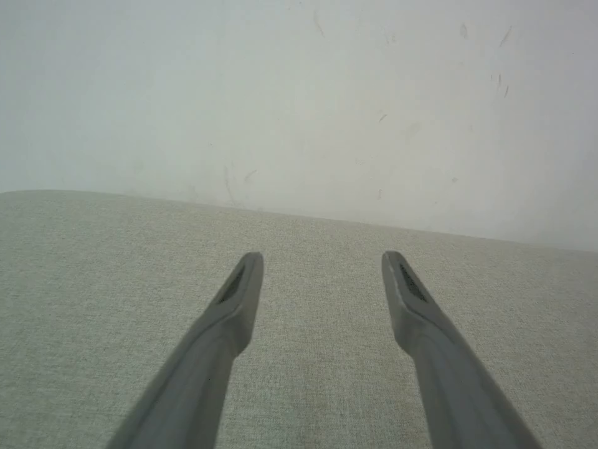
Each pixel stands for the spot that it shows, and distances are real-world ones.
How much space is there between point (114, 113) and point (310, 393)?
1.639 ft

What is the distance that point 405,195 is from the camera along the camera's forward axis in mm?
535

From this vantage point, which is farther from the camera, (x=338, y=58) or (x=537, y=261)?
(x=338, y=58)

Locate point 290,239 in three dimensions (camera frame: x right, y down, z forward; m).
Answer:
(-0.009, 0.017, 0.348)

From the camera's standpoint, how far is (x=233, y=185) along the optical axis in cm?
54.7

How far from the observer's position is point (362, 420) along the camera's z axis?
178 mm

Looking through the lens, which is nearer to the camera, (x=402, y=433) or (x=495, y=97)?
(x=402, y=433)

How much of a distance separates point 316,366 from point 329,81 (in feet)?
1.273

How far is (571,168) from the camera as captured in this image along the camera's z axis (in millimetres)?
488

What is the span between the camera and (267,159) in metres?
0.517

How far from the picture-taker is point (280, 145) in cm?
50.2

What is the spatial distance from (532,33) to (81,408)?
619 mm

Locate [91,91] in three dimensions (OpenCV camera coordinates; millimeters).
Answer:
(-306, -197, 476)

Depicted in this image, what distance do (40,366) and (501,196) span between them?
63.4 cm

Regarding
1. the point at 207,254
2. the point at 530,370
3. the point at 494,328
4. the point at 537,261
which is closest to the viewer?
the point at 530,370

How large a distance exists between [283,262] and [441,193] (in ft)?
1.190

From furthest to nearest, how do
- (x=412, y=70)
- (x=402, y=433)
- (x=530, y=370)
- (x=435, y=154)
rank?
(x=435, y=154)
(x=412, y=70)
(x=530, y=370)
(x=402, y=433)

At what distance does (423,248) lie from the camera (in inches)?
14.26

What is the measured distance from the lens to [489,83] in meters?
0.425

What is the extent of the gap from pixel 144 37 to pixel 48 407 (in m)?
0.444

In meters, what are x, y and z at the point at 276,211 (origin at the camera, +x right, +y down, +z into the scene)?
(-0.039, -0.024, 0.566)

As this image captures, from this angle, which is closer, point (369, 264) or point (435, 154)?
point (369, 264)

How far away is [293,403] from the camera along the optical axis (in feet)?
0.606
